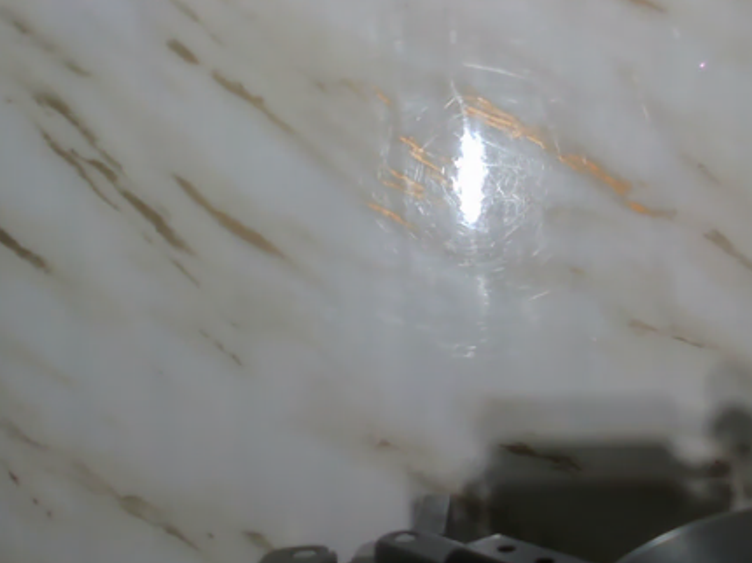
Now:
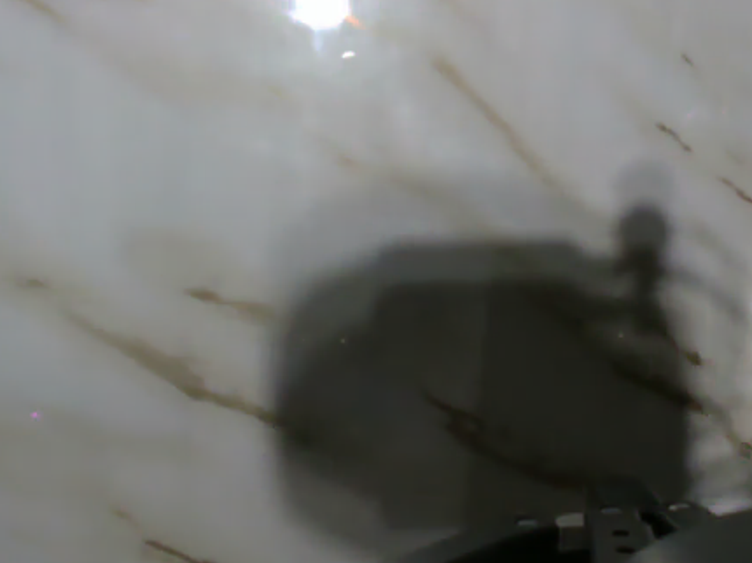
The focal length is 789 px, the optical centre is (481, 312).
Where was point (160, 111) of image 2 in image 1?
[487, 296]
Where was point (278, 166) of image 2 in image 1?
[582, 335]
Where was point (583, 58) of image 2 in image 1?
out of view
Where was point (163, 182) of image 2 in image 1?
[488, 354]
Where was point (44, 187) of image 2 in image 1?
[396, 364]
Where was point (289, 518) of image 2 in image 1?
out of view
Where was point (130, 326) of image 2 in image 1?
[459, 480]
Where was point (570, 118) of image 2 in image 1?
out of view
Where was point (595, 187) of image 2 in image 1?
out of view
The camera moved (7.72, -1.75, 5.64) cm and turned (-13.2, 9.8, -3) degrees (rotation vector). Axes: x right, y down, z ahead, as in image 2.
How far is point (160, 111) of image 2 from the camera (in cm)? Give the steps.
Same point in image 1: (487, 296)
Lens distortion: small
Without the rotation = (487, 296) rotated by (13.2, -9.8, 3) degrees = (354, 105)
Disparity in x = 354 - 160 = 194 px
Pixels from centre = 354 - 481 = -127 px
Depth = (focal length · move right - pixels from centre · move ahead) / disparity = (789 · 7.72 - (-127) · 5.64) / 194 = (6091.08 - (-716.28)) / 194 = 6807.36 / 194 = 35.1 cm
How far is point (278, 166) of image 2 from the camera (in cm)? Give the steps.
Same point in image 1: (582, 335)
Lens distortion: small
Without the rotation = (582, 335) rotated by (13.2, -9.8, 3) degrees = (450, 153)
Disparity in x = 450 - 278 = 172 px
Pixels from centre = 450 - 481 = -31 px
Depth = (focal length · move right - pixels from centre · move ahead) / disparity = (789 · 7.72 - (-31) · 5.64) / 172 = (6091.08 - (-174.84)) / 172 = 6265.92 / 172 = 36.4 cm
